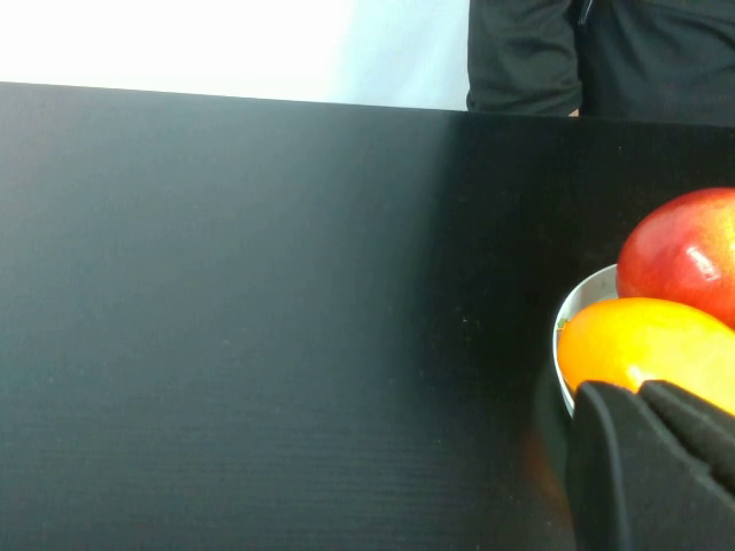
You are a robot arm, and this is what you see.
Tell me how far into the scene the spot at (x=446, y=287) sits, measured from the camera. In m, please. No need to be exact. 0.36 m
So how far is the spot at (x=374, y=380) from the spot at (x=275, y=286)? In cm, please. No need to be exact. 9 cm
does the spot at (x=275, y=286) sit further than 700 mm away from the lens nope
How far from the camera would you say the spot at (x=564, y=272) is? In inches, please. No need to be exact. 15 in
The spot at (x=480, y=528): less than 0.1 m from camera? nope
